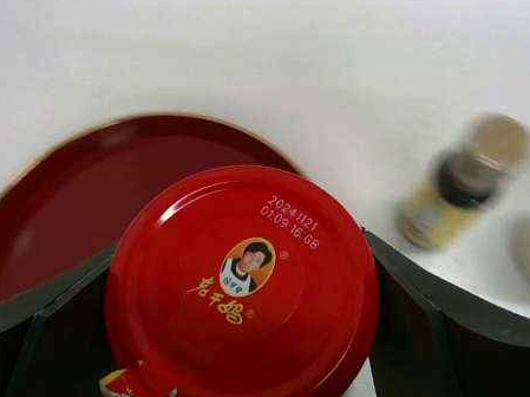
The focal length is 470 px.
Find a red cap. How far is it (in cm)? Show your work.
Position in the image: (242, 284)
Edges: (106, 295), (376, 309)
Size in pixels = √((376 − 106)² + (309 − 295)²) = 270 px
Real size ≈ 6.3 cm
Depth = focal length × real size / size in pixels = 470 × 6.3 / 270 = 11.0 cm
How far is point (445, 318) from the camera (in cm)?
8.0
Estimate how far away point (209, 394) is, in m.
0.096
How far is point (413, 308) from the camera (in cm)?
9.2
